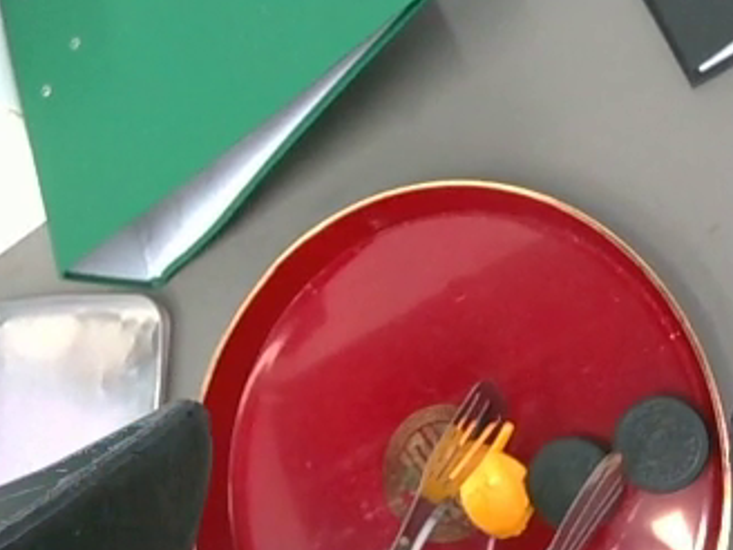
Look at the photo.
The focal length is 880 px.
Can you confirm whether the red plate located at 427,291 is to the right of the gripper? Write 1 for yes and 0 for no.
0
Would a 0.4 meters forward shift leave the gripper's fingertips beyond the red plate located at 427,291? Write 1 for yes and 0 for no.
1
